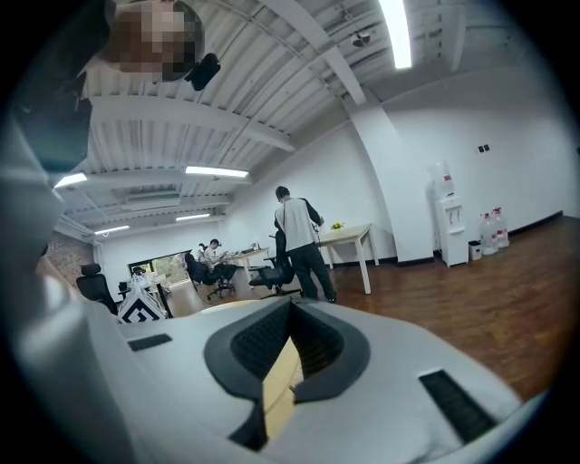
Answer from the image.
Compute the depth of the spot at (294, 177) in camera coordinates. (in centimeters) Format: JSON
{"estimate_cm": 290}
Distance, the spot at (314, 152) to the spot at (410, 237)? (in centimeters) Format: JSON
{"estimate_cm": 224}
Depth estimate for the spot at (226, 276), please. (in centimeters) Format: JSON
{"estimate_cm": 280}
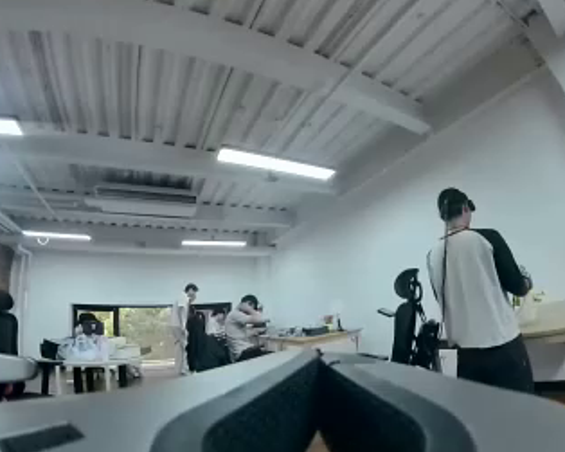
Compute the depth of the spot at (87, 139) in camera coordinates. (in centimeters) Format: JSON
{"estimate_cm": 266}
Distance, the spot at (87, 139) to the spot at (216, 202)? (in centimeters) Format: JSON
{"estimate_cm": 236}
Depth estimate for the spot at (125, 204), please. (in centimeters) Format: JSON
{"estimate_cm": 362}
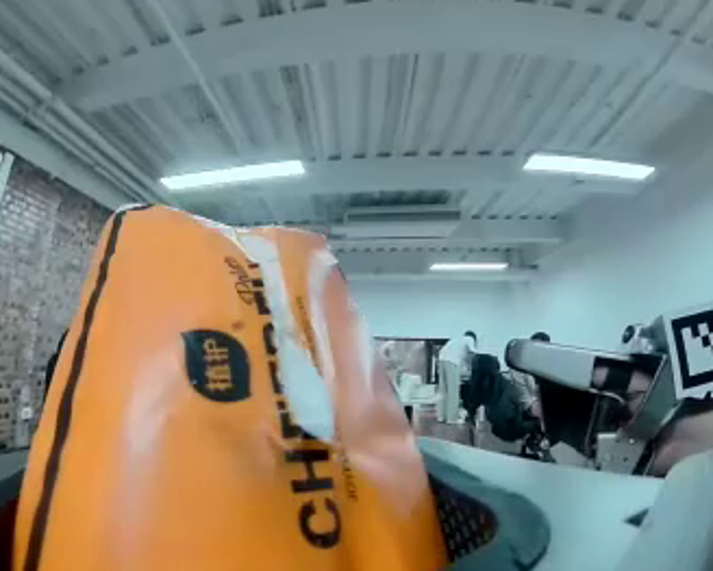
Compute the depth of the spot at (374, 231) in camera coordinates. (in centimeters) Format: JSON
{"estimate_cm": 432}
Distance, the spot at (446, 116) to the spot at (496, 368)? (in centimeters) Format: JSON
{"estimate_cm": 212}
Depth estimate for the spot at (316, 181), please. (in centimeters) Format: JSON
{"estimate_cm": 328}
